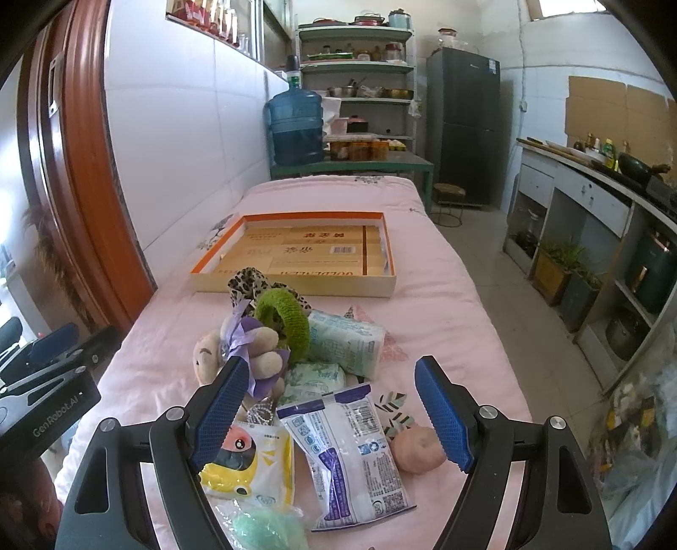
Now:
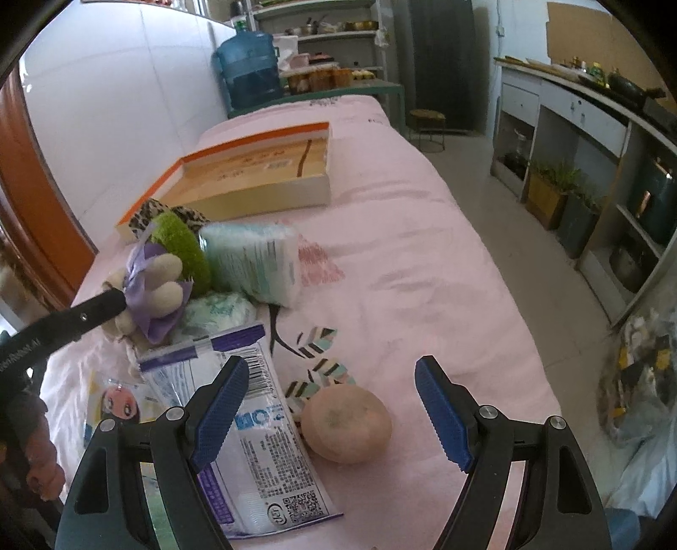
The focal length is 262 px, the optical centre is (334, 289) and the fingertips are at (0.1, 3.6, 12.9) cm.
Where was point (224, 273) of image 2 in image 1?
[325, 352]
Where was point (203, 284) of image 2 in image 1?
[301, 354]
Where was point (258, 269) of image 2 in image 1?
[356, 356]
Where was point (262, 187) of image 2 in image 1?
[340, 276]
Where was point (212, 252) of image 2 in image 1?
[319, 338]
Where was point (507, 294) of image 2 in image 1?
[511, 372]
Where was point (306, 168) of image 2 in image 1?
[370, 261]
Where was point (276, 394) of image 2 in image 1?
[381, 432]
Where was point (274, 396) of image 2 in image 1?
[380, 433]
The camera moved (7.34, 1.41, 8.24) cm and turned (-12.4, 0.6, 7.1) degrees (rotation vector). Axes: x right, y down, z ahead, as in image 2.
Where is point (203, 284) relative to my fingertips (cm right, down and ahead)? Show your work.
In image 1: (301, 354)
Lens distortion: too large to triangulate
Depth by eye ≈ 16.9 cm
Right of the camera ≈ -9.3 cm
Down from the camera ≈ -0.4 cm
Offset = (right, down, depth) - fingertips = (-9.3, -0.4, 16.9) - (0.1, 3.6, 12.9) = (-9.4, -4.0, 4.0) cm
Between the fingers? no
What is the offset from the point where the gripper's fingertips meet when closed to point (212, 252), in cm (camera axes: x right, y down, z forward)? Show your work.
In image 1: (319, 338)
Lens distortion: too large to triangulate
Depth by eye ≈ 16.4 cm
Right of the camera ≈ -8.3 cm
Down from the camera ≈ -2.5 cm
Offset = (right, down, depth) - fingertips = (-8.3, -2.5, 16.4) - (0.1, 3.6, 12.9) = (-8.4, -6.1, 3.5) cm
Between the fingers? no
